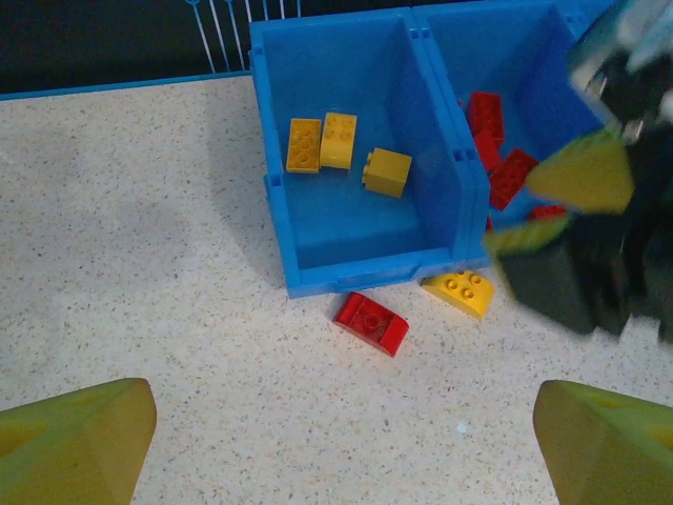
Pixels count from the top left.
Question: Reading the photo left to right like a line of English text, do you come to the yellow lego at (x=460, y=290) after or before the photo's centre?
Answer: after

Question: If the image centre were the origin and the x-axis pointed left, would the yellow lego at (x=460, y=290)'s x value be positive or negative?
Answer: negative

